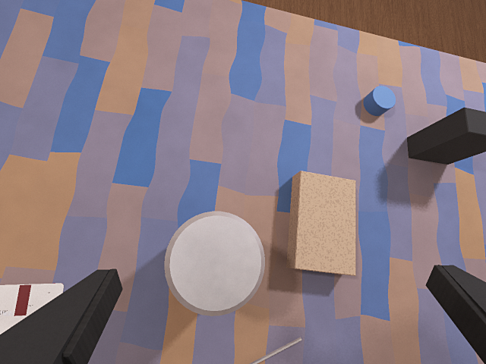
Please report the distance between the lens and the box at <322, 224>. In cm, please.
30.6 centimetres
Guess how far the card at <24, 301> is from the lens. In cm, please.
25.7 centimetres
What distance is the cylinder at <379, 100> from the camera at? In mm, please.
374 millimetres
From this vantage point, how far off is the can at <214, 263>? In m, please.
0.194 metres
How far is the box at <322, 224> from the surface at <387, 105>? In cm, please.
20.1 centimetres
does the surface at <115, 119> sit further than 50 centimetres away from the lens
no
